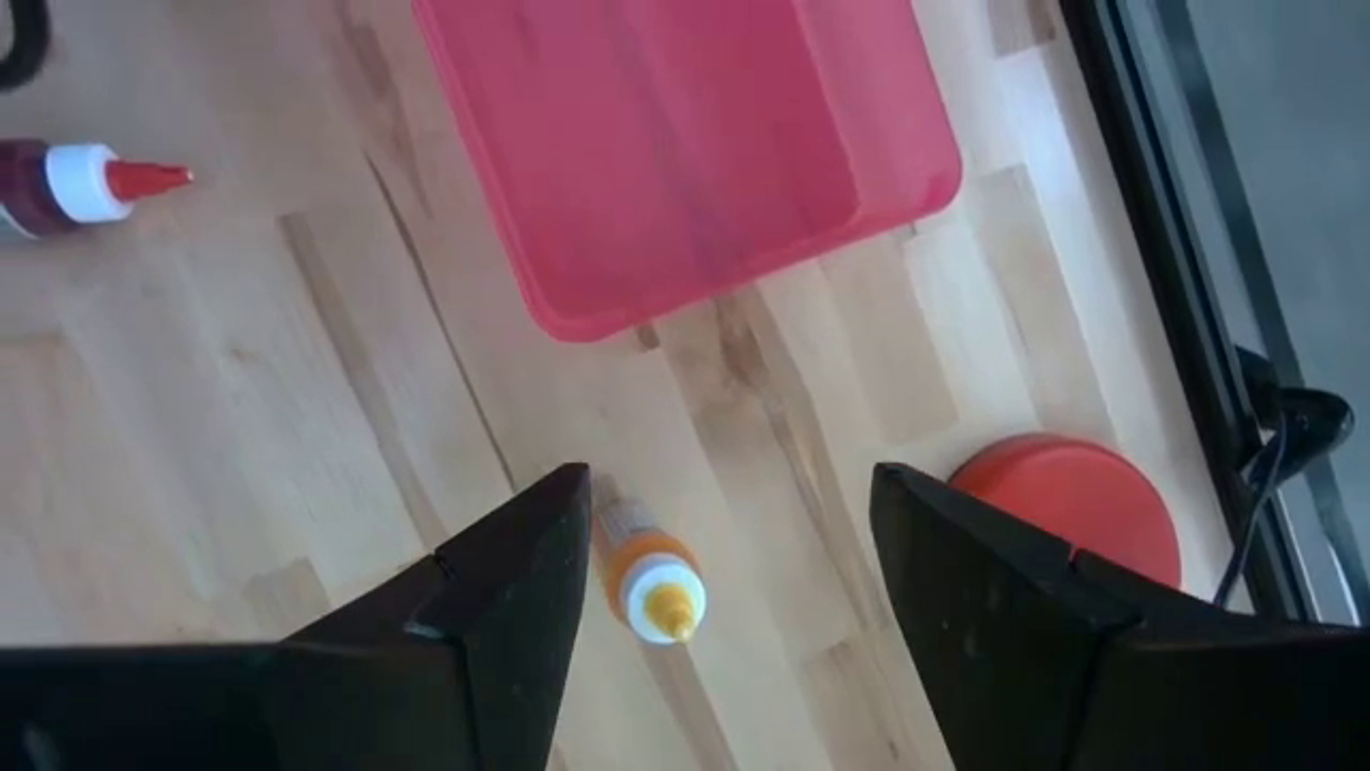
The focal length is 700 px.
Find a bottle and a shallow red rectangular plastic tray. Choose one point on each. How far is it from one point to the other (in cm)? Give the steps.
Bottle: pixel (653, 585), depth ≈ 22.8 cm
Shallow red rectangular plastic tray: pixel (707, 138), depth ≈ 32.9 cm
Gap across the image ≈ 18.4 cm
Depth gap = 32.9 - 22.8 = 10.1 cm
Total distance = sqrt(gap across the image^2 + depth gap^2) = sqrt(18.4^2 + 10.1^2) = 21.0 cm
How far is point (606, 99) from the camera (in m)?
0.318
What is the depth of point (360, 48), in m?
0.294
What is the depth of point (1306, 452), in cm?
37.0
